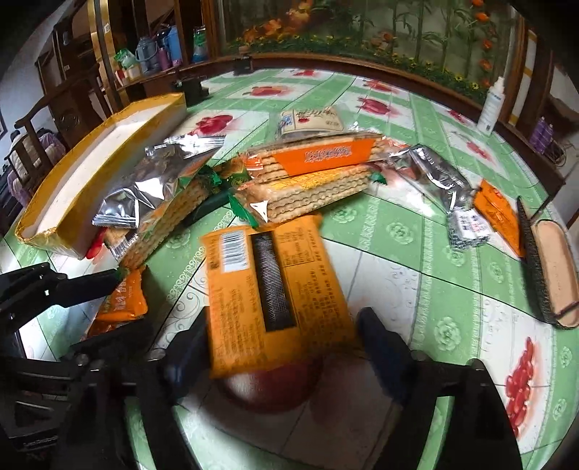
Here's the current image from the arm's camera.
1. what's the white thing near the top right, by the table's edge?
It's a white bottle.
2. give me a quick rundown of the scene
A black gripper is at an orange package over a table with a green and white checked cloth with fruit and flower prints. Behind the package is a pile of snack-like packets in clear, silver and orange wrapping, with a yellow-edged box to the left and a basket to the right. Further back there are wooden chairs, some bottles and a panel decorated with plants and orange flowers.
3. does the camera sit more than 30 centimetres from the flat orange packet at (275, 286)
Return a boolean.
false
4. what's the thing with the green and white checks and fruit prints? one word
Tablecloth
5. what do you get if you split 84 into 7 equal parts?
12 in each part
